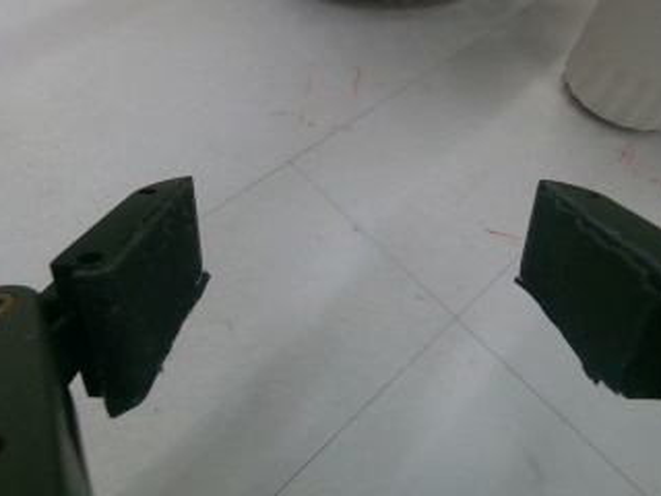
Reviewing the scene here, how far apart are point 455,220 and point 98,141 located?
0.503 feet

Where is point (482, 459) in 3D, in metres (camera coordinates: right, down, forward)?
(0.046, 0.064, 0.134)

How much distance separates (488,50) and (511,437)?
0.188m

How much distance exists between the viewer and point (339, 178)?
186mm

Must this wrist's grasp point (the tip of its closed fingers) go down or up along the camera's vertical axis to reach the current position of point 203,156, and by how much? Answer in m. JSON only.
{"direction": "up", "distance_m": 0.034}

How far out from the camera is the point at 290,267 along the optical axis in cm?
16.4

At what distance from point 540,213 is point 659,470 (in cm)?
10.0

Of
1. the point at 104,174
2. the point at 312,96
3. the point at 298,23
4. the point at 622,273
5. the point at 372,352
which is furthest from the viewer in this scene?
the point at 298,23

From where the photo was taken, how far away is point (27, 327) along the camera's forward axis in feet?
0.214

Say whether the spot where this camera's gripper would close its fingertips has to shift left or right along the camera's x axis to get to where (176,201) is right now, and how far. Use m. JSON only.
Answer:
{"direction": "left", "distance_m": 0.038}

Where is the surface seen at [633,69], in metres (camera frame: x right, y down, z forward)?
(0.123, -0.073, 0.181)

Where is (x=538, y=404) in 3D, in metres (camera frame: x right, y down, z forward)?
(0.067, 0.050, 0.143)

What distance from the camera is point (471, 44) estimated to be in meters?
0.233

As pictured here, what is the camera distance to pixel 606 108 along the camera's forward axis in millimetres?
199

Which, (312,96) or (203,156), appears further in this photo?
(312,96)

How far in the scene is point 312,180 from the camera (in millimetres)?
185

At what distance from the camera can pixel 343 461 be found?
0.132 m

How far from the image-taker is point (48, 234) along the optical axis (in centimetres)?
16.7

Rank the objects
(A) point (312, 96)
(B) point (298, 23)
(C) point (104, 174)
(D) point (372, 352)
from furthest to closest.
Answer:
(B) point (298, 23) → (A) point (312, 96) → (C) point (104, 174) → (D) point (372, 352)

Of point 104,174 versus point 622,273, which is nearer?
point 622,273

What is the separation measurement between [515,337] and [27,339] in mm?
141

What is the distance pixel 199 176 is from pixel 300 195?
42 mm

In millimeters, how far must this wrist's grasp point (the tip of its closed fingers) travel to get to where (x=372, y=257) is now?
62

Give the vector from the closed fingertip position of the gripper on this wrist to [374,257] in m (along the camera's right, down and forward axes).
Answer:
(0.011, 0.008, 0.061)

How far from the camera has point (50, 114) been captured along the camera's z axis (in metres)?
0.197

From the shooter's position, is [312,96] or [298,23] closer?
[312,96]

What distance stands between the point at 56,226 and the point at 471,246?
158mm
